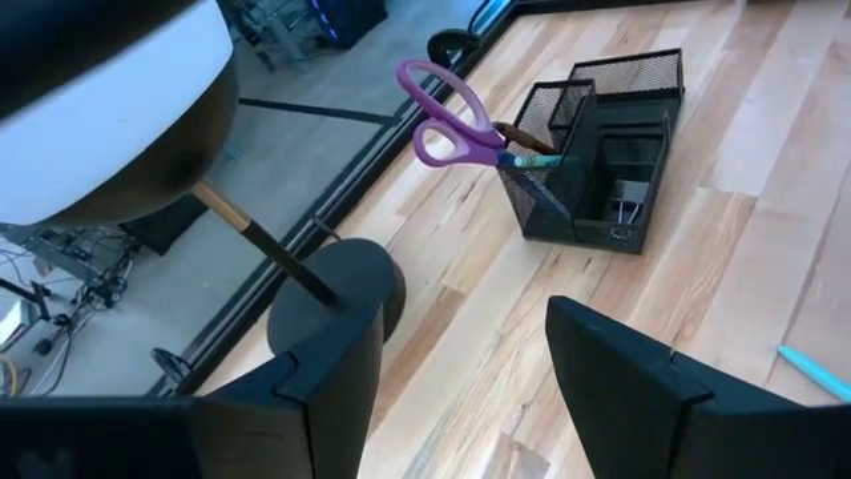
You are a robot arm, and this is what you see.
Prompt: To pan the camera from the purple-handled scissors at (476, 140) toward the teal pen at (811, 367), which way should it not turn, left or right?
Options: left | right
Response: left

Prompt: If the teal pen at (811, 367) is handed over to where the purple-handled scissors at (476, 140) sits, which way does it travel in the image, right or left?
Options: left | right
Response: left

